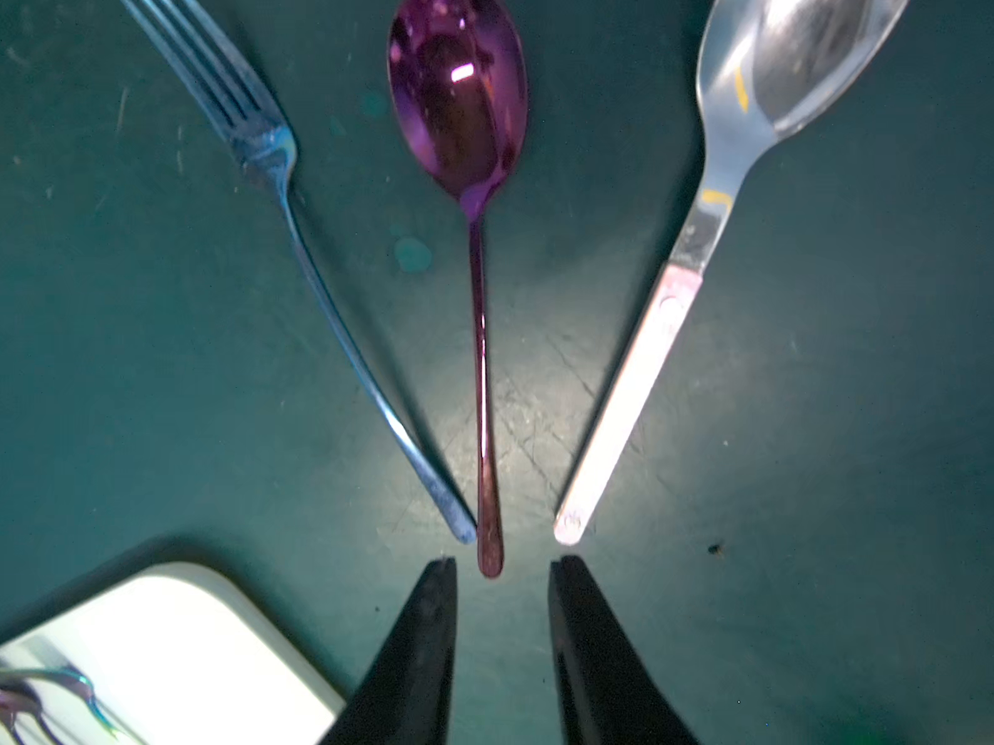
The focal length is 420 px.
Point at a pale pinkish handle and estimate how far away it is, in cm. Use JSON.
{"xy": [672, 298], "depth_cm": 13.4}
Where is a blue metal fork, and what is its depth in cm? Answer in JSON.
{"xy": [230, 92], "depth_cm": 13.7}
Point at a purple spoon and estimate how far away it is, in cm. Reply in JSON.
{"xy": [455, 60], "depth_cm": 11.3}
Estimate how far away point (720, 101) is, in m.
0.115
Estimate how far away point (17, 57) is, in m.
0.142
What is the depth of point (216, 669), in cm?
24.7
